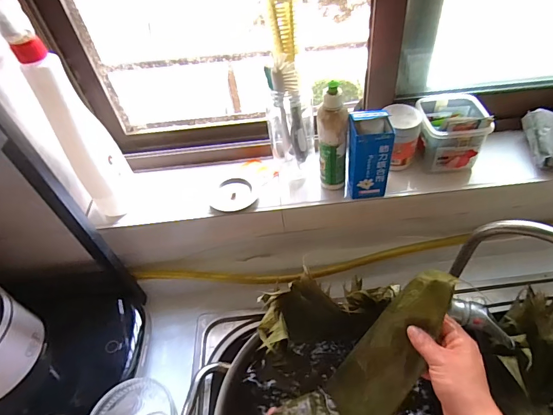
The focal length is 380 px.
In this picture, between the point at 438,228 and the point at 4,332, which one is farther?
the point at 438,228

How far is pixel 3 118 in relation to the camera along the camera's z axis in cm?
41.5

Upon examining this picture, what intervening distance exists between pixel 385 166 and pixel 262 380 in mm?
371

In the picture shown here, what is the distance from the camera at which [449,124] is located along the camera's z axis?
0.55 metres

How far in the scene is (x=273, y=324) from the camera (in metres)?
0.50

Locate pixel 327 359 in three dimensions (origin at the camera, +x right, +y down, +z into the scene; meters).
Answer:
(0.081, 0.234, 0.580)

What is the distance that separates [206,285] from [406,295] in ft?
1.27

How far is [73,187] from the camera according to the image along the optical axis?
2.035ft

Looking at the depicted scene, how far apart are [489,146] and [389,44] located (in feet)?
1.01

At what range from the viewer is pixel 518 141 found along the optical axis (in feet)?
2.09

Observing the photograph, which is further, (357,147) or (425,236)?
(425,236)

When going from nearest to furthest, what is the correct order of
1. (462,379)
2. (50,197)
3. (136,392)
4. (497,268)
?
1. (462,379)
2. (50,197)
3. (136,392)
4. (497,268)

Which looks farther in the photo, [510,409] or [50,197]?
[510,409]

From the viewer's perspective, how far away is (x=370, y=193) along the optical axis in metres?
0.58

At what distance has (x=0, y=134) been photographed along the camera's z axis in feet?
1.34

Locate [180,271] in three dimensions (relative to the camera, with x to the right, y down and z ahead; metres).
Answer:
(-0.163, 0.109, 0.670)

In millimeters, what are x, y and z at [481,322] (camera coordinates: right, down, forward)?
(316, 176, 553)

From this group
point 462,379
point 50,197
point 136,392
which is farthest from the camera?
point 136,392

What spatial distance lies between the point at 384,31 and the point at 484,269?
457 mm

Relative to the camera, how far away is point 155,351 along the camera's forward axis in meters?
0.67

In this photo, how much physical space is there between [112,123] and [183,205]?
0.20 m

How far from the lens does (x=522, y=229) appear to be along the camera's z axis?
39.1 cm

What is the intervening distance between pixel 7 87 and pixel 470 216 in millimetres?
691
